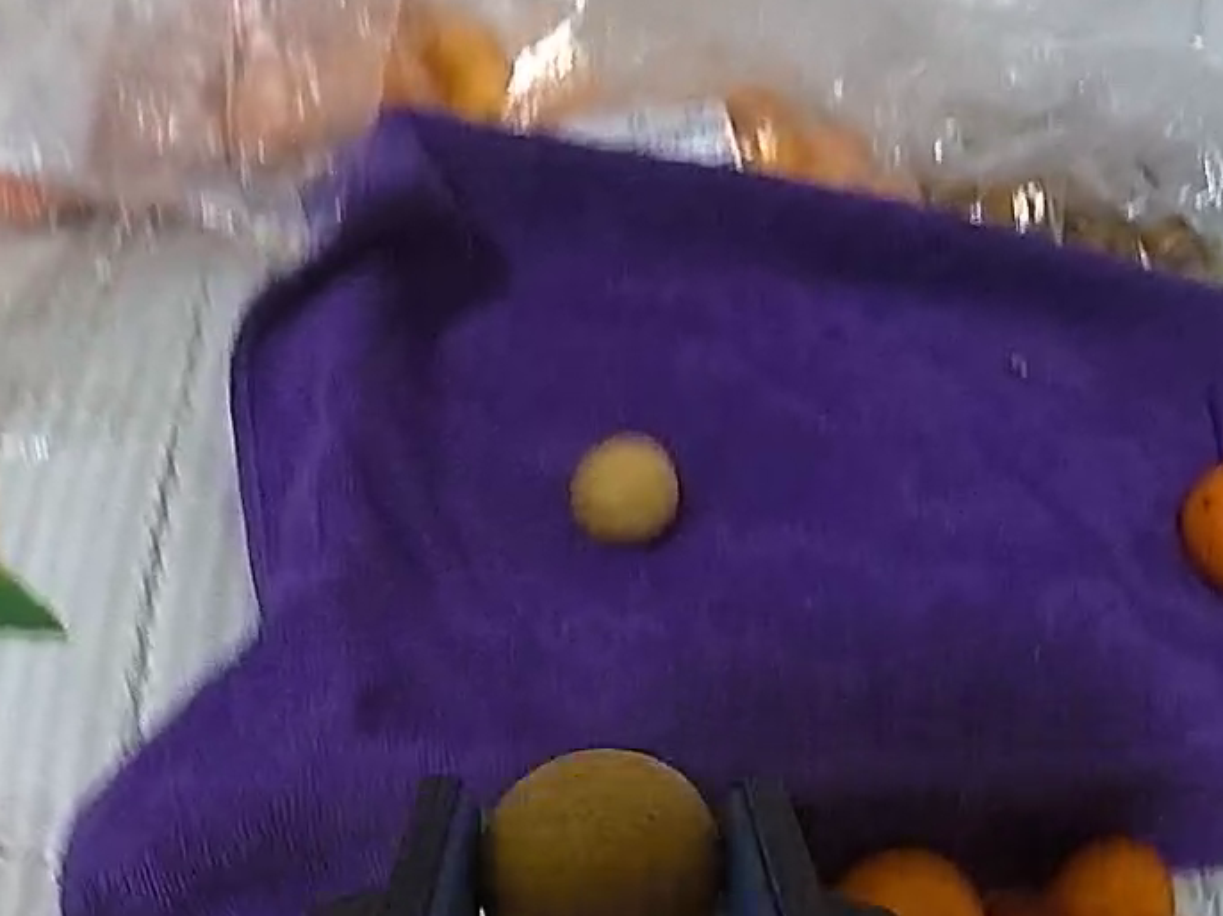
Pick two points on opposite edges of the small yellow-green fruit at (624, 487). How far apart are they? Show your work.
True size ≈ 2.5 cm
Edges: (624, 433), (624, 544)
Size in the image = 544 − 433 = 111 px
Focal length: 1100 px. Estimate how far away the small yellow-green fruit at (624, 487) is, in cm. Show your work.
Distance = focal length × true size ÷ size in the image = 1100 × 2.5 ÷ 111 = 24.8 cm
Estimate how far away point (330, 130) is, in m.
0.289
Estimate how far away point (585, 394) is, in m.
0.290
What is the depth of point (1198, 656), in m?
0.281
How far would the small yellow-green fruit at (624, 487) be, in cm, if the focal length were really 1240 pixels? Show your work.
Distance = focal length × true size ÷ size in the image = 1240 × 2.5 ÷ 111 = 27.9 cm
